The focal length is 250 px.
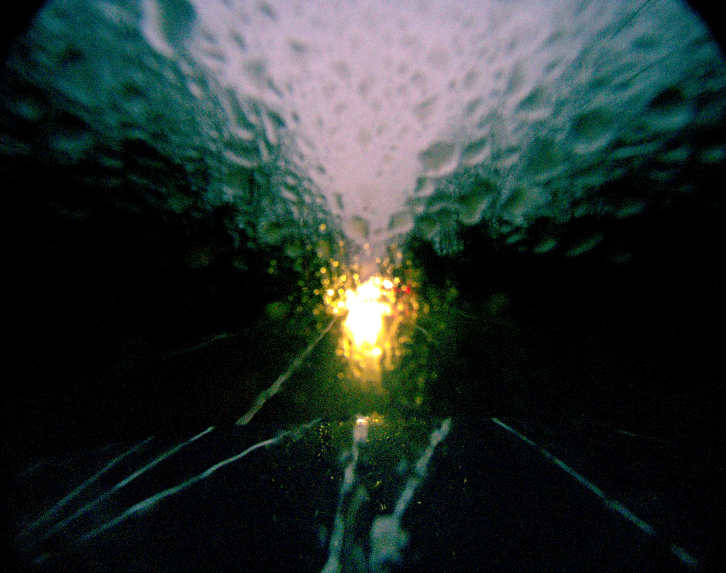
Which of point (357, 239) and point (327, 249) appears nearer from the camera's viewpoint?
point (327, 249)

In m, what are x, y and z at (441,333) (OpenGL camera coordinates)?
(2.65, -1.53, -8.85)

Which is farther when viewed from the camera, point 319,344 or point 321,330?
point 321,330

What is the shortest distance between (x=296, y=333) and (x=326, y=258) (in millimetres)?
44587

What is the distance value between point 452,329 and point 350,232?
64863mm

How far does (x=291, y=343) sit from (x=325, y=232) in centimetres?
3549

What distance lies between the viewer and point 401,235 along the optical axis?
71.3 metres

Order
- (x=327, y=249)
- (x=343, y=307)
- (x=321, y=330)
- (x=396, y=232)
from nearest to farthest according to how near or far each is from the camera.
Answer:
(x=321, y=330) → (x=343, y=307) → (x=327, y=249) → (x=396, y=232)

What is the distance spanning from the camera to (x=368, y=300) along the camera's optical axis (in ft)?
82.7

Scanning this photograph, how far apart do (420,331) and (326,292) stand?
46.0 meters

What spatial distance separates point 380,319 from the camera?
13039 millimetres

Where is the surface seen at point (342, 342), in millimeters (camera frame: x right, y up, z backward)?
(-673, -1611, -7735)

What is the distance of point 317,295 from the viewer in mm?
47684

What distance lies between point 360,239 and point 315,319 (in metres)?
60.7

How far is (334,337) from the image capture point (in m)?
8.62

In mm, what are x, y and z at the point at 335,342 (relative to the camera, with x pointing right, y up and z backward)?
(-890, -1640, -7858)

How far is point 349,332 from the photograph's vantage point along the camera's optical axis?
31.1 ft

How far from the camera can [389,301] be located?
26.2 m

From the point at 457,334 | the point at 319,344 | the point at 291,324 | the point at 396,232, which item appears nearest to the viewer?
the point at 319,344

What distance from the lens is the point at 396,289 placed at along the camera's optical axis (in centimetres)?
2512

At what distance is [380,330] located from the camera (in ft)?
31.7

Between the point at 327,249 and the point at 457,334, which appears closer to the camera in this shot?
the point at 457,334

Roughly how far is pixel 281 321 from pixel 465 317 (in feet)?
33.5
